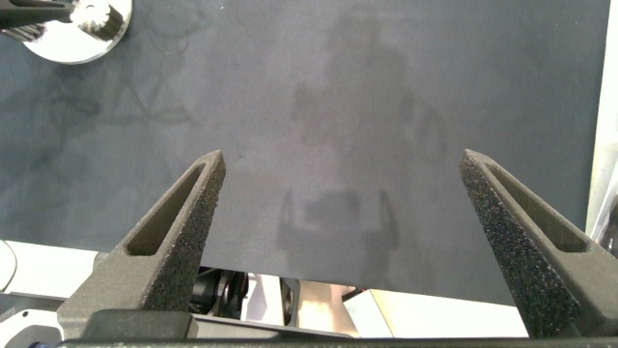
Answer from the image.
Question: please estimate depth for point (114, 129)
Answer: It's roughly 35 cm from the lens.

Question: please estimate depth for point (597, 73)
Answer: It's roughly 33 cm from the lens.

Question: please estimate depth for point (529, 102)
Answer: It's roughly 33 cm from the lens.

